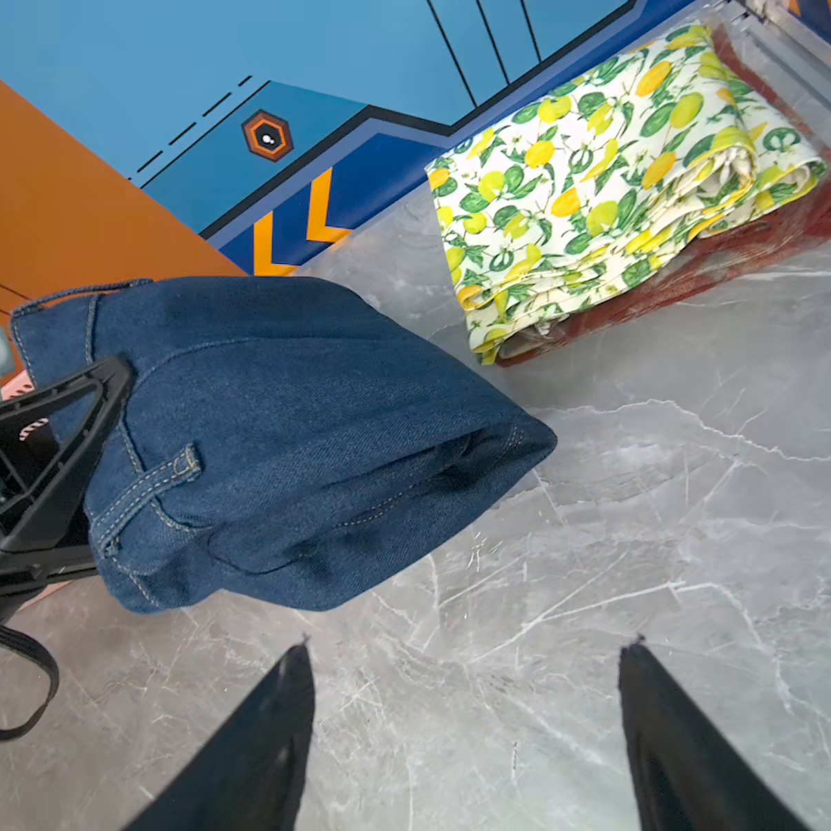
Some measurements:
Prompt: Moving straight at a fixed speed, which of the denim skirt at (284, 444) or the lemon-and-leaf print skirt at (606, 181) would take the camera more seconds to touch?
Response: The lemon-and-leaf print skirt

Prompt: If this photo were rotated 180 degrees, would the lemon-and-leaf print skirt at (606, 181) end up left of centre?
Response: Yes

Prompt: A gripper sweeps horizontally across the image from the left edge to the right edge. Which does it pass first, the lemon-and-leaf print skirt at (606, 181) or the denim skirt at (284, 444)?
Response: The denim skirt

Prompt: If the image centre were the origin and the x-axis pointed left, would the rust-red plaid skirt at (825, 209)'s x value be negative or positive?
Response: Negative

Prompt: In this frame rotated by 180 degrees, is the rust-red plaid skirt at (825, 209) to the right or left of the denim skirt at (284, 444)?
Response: Left

